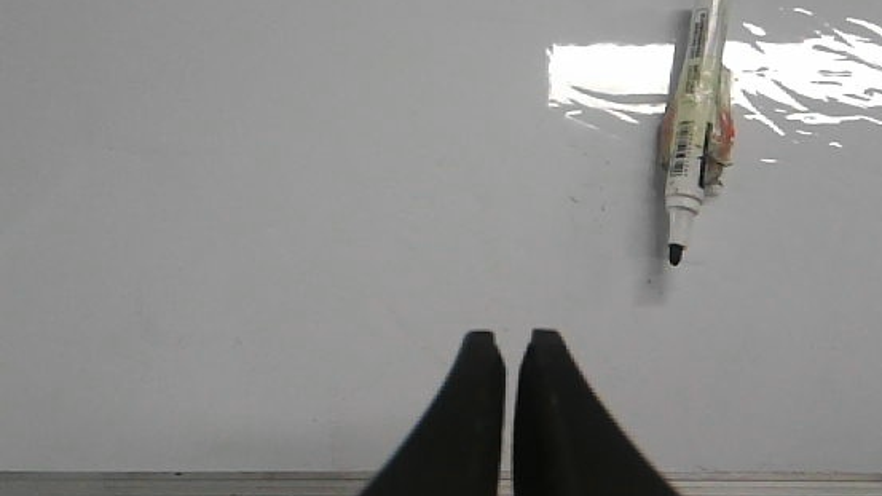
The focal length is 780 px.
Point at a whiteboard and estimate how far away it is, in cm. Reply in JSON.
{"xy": [327, 128], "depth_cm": 33.6}
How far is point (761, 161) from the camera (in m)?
0.33
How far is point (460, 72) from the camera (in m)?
0.35
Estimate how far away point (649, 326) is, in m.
0.31
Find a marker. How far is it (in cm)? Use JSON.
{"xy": [696, 123], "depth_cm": 31.0}
